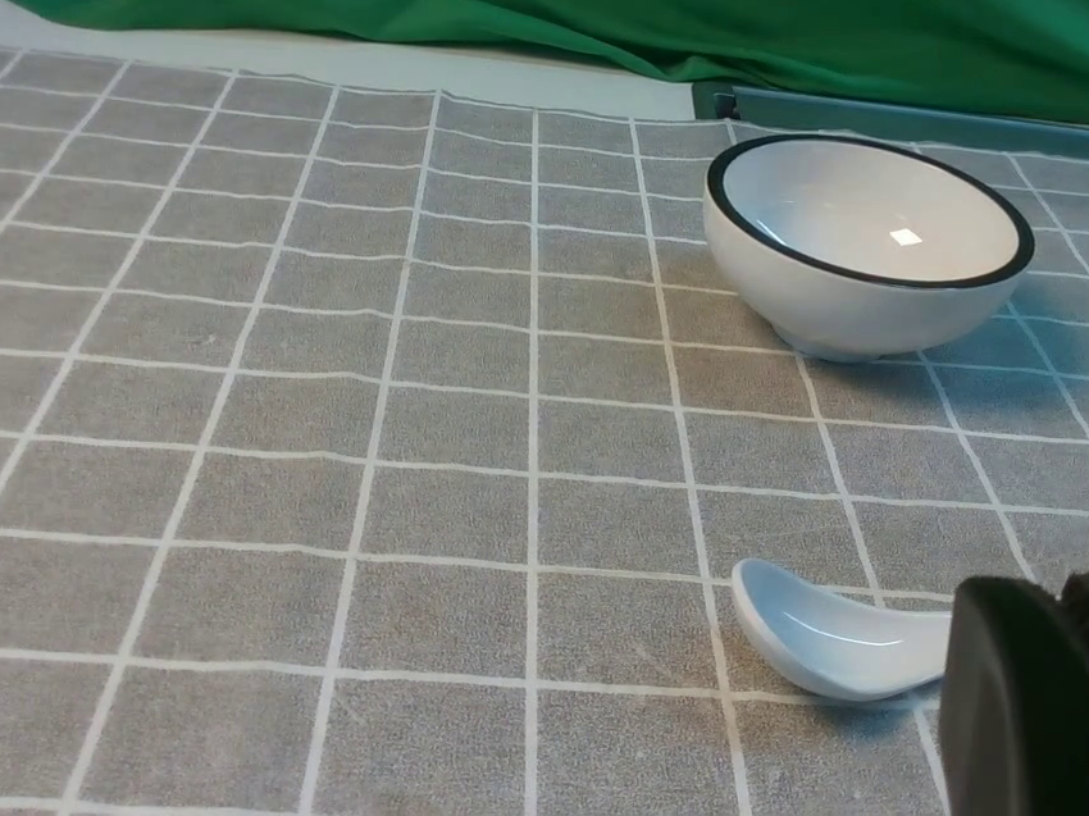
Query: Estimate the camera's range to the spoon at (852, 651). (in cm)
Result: The range from the camera to the spoon at (852, 651) is 28.8cm.
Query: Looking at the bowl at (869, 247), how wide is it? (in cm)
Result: The span of the bowl at (869, 247) from edge to edge is 10.4cm.
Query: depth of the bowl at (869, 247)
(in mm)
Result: The estimated depth of the bowl at (869, 247) from the camera is 437mm.
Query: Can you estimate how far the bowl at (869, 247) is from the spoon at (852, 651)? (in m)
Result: The direct distance between the spoon at (852, 651) and the bowl at (869, 247) works out to 0.193m.
